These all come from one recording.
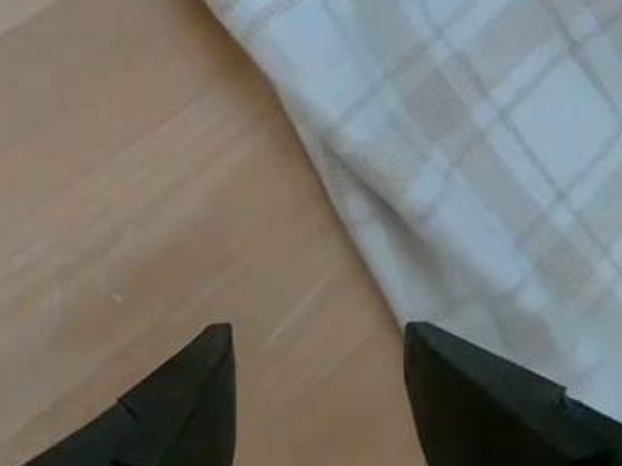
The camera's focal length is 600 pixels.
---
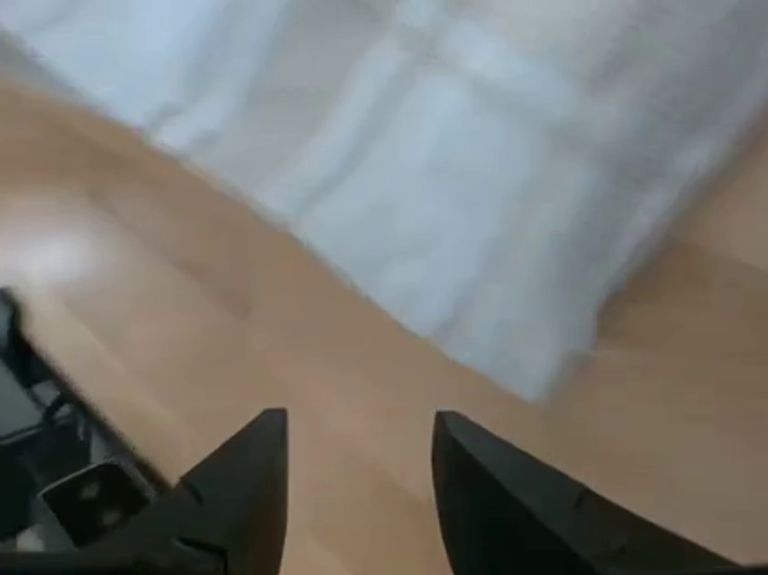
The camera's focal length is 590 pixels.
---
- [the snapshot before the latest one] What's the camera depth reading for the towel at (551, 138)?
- 20.6 centimeters
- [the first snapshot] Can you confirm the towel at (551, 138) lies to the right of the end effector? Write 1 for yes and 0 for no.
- 1
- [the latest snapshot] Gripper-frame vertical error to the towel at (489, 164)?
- 4.4 centimeters up
